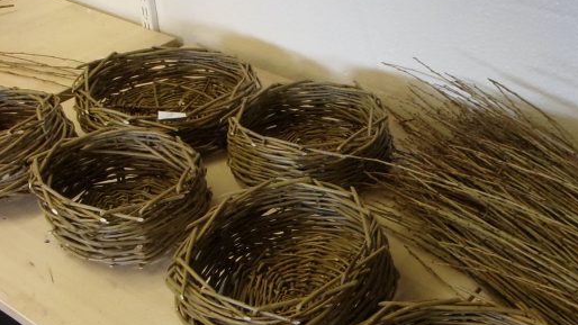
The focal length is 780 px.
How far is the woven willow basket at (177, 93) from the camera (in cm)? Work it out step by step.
Endpoints: (77, 77), (238, 108)
Actual size ≈ 32.4 cm
Size in pixels = √((238 - 77)² + (108 - 77)²) = 164 px
Depth = focal length · actual size / size in pixels = 780 · 32.4 / 164 = 154.1 cm
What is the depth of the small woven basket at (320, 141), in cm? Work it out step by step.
Endpoints: (226, 132), (393, 135)
Actual size ≈ 28.2 cm
Size in pixels = √((393 - 226)² + (135 - 132)²) = 167 px
Depth = focal length · actual size / size in pixels = 780 · 28.2 / 167 = 131.7 cm
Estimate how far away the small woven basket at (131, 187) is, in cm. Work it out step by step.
Endpoints: (32, 193), (212, 193)
Actual size ≈ 28.8 cm
Size in pixels = 212 - 32 = 180 px
Depth = focal length · actual size / size in pixels = 780 · 28.8 / 180 = 124.8 cm
